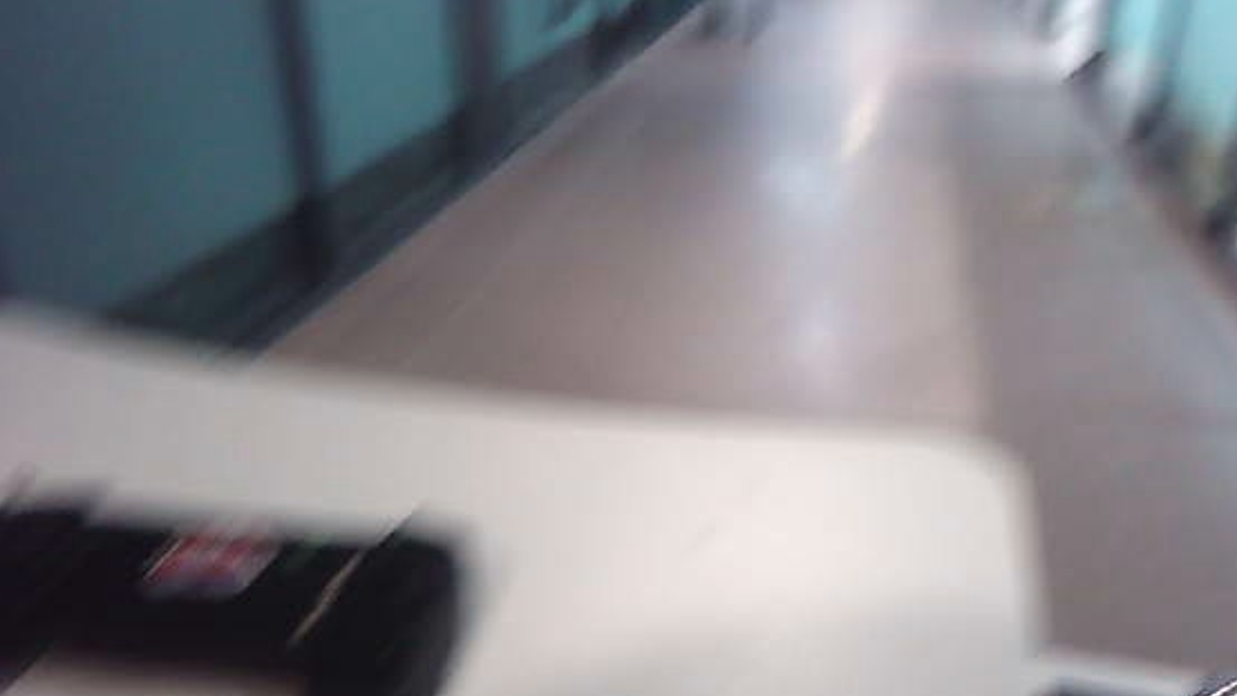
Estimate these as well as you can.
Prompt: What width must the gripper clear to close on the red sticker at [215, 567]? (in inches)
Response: 1.9 in

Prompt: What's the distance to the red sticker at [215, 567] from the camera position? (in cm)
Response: 43.4 cm, roughly.

